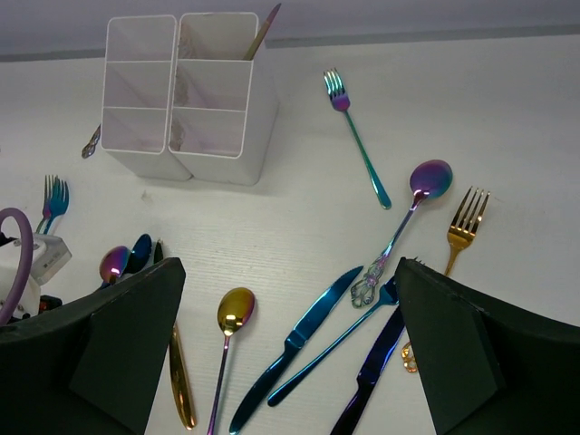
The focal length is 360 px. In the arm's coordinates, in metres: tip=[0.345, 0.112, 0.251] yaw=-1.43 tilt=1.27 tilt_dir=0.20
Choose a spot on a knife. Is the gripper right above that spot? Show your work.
Knife: at (321, 308)
Going straight down, the gripper lands at: (331, 330)
Offset right in the image ≈ -0.010 m
Offset up in the image ≈ 0.023 m
Image right, in the arm's axes = (cos(yaw), sin(yaw)) = (cos(-1.43), sin(-1.43)) = (0.140, -0.990)
Image up, in the arm's axes = (-sin(yaw), cos(yaw)) = (0.990, 0.140)
Move = offset right × image right + offset up × image up = -0.010 × (0.140, -0.990) + 0.023 × (0.990, 0.140) = (0.021, 0.013) m
Goal = tip + move = (0.345, 0.112) + (0.021, 0.013) = (0.366, 0.125) m
Length of the move = √(0.021² + 0.013²) = 0.025 m
Lined up (within 0.02 m)? 0.025 ≥ 0.02, so no
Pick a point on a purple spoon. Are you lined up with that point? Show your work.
Purple spoon: at (431, 177)
Going straight down, the gripper lands at: (331, 330)
Offset right in the image ≈ 0.122 m
Offset up in the image ≈ 0.161 m
Image right, in the arm's axes = (cos(yaw), sin(yaw)) = (cos(-1.43), sin(-1.43)) = (0.140, -0.990)
Image up, in the arm's axes = (-sin(yaw), cos(yaw)) = (0.990, 0.140)
Move = offset right × image right + offset up × image up = 0.122 × (0.140, -0.990) + 0.161 × (0.990, 0.140) = (0.176, -0.098) m
Goal = tip + move = (0.345, 0.112) + (0.176, -0.098) = (0.521, 0.014) m
Length of the move = √(0.176² + (-0.098)²) = 0.201 m
Lined up (within 0.02 m)? 0.201 ≥ 0.02, so no
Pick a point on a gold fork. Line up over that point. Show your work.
Gold fork: at (468, 217)
Going straight down, the gripper lands at: (331, 330)
Offset right in the image ≈ 0.156 m
Offset up in the image ≈ 0.114 m
Image right, in the arm's axes = (cos(yaw), sin(yaw)) = (cos(-1.43), sin(-1.43)) = (0.140, -0.990)
Image up, in the arm's axes = (-sin(yaw), cos(yaw)) = (0.990, 0.140)
Move = offset right × image right + offset up × image up = 0.156 × (0.140, -0.990) + 0.114 × (0.990, 0.140) = (0.135, -0.138) m
Goal = tip + move = (0.345, 0.112) + (0.135, -0.138) = (0.480, -0.026) m
Length of the move = √(0.135² + (-0.138)²) = 0.193 m
Already lined up (within 0.02 m)? 0.193 ≥ 0.02, so no
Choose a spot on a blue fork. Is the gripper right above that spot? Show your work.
Blue fork: at (335, 86)
Going straight down, the gripper lands at: (331, 330)
Offset right in the image ≈ 0.022 m
Offset up in the image ≈ 0.316 m
Image right, in the arm's axes = (cos(yaw), sin(yaw)) = (cos(-1.43), sin(-1.43)) = (0.140, -0.990)
Image up, in the arm's axes = (-sin(yaw), cos(yaw)) = (0.990, 0.140)
Move = offset right × image right + offset up × image up = 0.022 × (0.140, -0.990) + 0.316 × (0.990, 0.140) = (0.316, 0.022) m
Goal = tip + move = (0.345, 0.112) + (0.316, 0.022) = (0.661, 0.134) m
Length of the move = √(0.316² + 0.022²) = 0.317 m
Lined up (within 0.02 m)? 0.317 ≥ 0.02, so no
